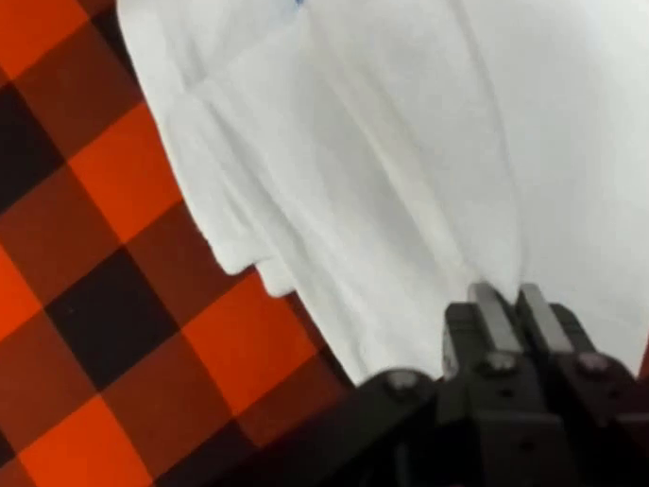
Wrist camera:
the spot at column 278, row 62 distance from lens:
0.250 metres
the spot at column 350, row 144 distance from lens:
0.241 metres
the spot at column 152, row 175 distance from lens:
0.274 metres
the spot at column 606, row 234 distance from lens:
0.220 metres
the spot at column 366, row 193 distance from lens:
0.240 metres
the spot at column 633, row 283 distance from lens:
0.216 metres
